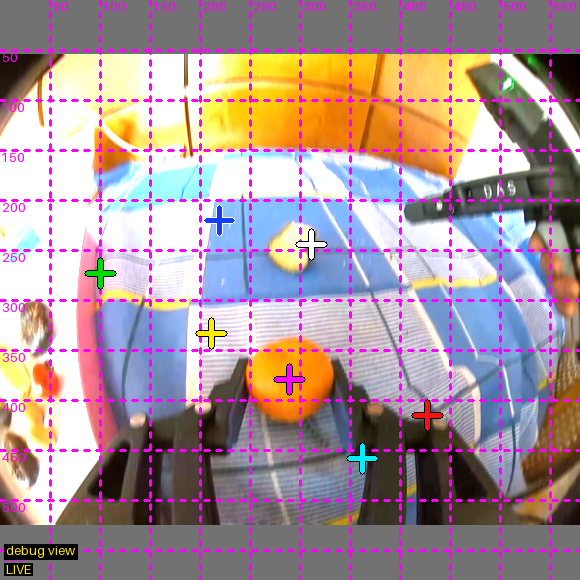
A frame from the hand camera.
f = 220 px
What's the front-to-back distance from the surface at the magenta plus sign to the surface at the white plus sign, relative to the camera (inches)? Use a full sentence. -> The camera's distance to the surface at the white plus sign is greater than its distance to the surface at the magenta plus sign by 2.9 in.
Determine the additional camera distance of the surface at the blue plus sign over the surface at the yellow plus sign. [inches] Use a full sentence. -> From the viewpoint, the surface at the blue plus sign is farther than the surface at the yellow plus sign by approximately 2.9 in.
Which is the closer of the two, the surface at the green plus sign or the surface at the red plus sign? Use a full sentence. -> Between the surface at the green plus sign and the surface at the red plus sign, the lens is nearest to the surface at the red plus sign.
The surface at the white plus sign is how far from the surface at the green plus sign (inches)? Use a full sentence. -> From the surface at the green plus sign to the surface at the white plus sign it is 7.2 in.
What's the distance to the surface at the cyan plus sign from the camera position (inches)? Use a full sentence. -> From the lens, the surface at the cyan plus sign is about 3.5 in away.
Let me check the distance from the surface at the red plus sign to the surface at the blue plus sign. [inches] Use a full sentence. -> The straight-line distance between the surface at the red plus sign and the surface at the blue plus sign is 9.4 in.
